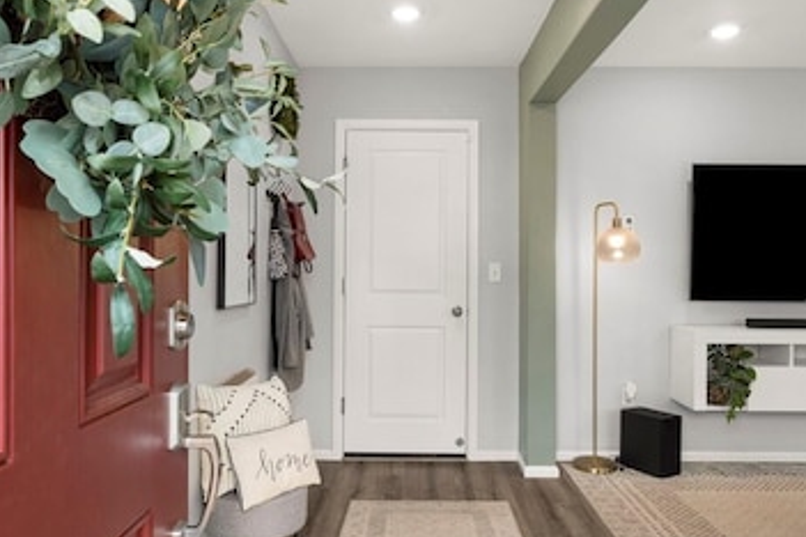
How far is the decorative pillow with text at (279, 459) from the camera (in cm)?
216.2
